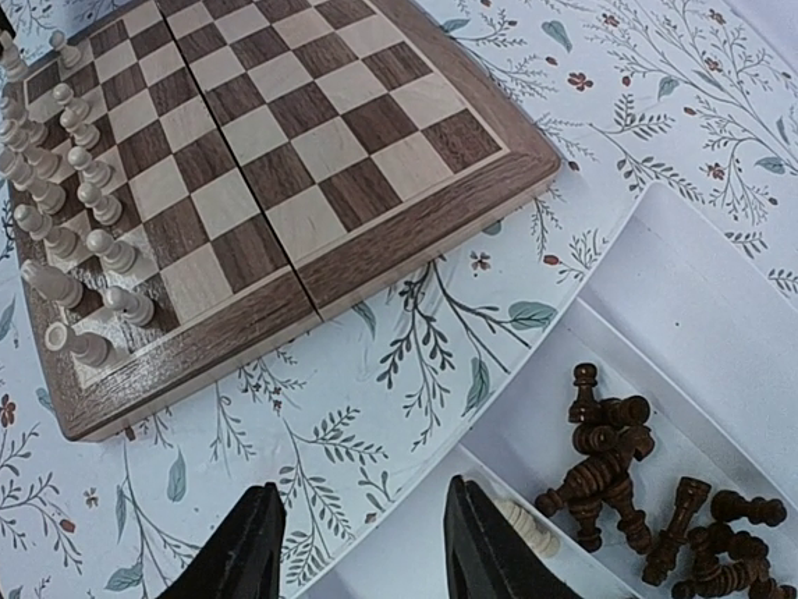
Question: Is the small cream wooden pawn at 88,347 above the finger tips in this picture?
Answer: Yes

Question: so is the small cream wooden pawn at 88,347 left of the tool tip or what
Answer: Yes

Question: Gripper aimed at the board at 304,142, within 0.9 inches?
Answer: No

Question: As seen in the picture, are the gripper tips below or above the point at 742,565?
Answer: Above

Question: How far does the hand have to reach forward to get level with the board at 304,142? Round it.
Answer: Approximately 18 centimeters

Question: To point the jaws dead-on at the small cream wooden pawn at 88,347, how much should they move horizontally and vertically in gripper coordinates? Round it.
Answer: Left 12 centimeters; down 3 centimeters

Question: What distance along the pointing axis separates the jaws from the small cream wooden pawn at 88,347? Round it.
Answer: Approximately 10 centimeters

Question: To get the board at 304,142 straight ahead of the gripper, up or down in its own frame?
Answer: Up

